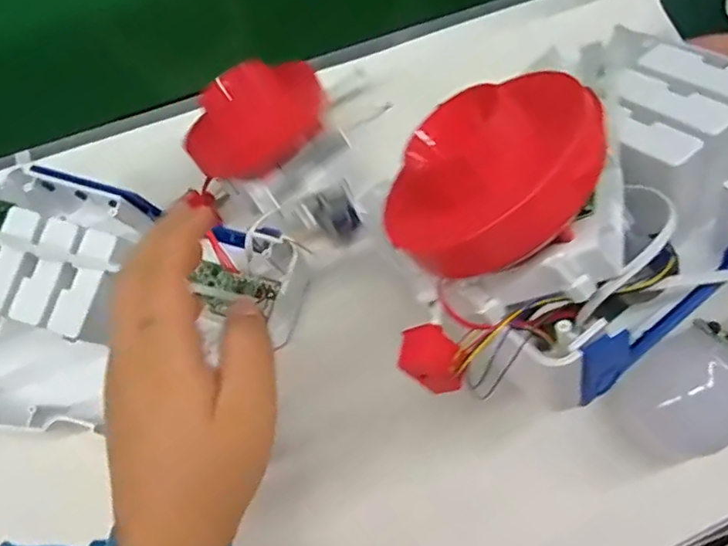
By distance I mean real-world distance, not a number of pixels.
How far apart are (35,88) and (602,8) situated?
81.9cm

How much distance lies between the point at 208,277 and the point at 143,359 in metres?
0.148

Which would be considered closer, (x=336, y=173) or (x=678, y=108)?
(x=678, y=108)

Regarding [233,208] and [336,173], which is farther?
[233,208]

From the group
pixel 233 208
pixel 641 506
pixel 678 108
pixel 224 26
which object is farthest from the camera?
pixel 224 26

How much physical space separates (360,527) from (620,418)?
6.20 inches

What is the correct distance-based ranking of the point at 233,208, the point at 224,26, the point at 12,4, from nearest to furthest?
1. the point at 233,208
2. the point at 12,4
3. the point at 224,26

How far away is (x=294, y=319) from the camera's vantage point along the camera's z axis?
14.43 inches

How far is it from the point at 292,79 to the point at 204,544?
0.249 meters

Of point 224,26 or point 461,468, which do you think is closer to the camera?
point 461,468

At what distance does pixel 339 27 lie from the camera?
37.40 inches

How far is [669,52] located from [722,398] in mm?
167

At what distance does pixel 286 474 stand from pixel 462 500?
0.104 metres

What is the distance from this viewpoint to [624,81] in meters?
0.273

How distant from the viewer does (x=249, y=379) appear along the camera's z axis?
0.779 ft

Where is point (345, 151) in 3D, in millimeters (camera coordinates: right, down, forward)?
(-11, -73, 362)

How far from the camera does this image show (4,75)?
877mm

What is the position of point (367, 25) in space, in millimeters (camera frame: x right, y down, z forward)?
(6, -385, 934)

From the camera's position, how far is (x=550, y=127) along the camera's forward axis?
0.666ft

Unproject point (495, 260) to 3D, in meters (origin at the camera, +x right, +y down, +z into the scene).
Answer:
(0.048, -0.004, 0.215)

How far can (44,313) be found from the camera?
12.80 inches

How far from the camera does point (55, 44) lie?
90.7cm

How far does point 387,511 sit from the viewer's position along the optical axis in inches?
13.59
